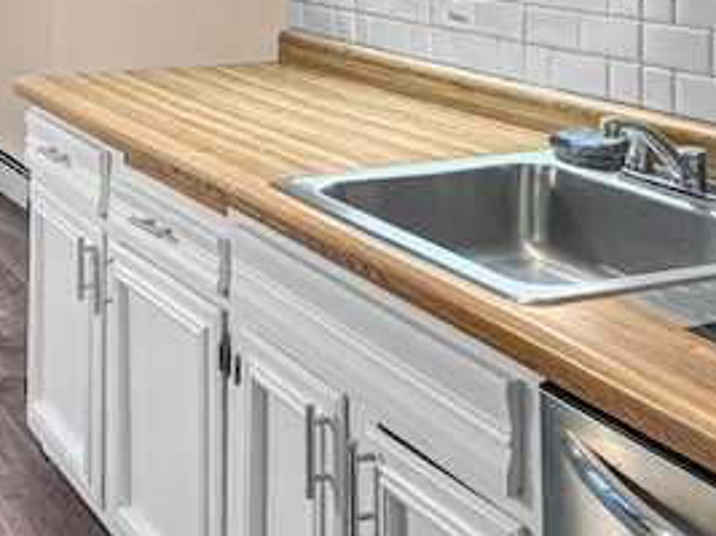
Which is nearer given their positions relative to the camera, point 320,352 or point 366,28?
point 320,352

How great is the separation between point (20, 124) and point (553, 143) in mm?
3990

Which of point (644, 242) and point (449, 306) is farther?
point (644, 242)

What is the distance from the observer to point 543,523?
1.51 metres

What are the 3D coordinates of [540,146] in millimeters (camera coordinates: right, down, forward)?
(298, -200, 2447)

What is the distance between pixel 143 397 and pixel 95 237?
1.08 ft

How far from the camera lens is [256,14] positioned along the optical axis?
3.69 meters

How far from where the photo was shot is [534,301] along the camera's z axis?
5.16 feet

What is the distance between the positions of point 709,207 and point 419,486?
59 cm

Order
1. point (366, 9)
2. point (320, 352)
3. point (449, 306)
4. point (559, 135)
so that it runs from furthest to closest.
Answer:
point (366, 9)
point (559, 135)
point (320, 352)
point (449, 306)

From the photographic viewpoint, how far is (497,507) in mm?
1583

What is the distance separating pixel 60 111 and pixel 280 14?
87 cm

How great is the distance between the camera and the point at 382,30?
10.1ft

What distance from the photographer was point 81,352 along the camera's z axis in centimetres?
289

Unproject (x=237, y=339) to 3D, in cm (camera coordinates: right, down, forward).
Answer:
(-18, 10, 218)

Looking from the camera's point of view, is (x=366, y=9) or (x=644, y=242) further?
(x=366, y=9)

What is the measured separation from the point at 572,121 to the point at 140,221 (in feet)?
2.43

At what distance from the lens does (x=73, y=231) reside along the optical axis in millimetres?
2837

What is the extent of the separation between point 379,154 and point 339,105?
1.69 ft

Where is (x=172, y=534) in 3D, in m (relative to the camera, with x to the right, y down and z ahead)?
(-0.31, 0.45, 2.53)

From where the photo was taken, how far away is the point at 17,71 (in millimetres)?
5895

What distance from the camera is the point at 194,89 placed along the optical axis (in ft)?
9.83

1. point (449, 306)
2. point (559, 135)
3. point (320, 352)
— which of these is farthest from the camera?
point (559, 135)
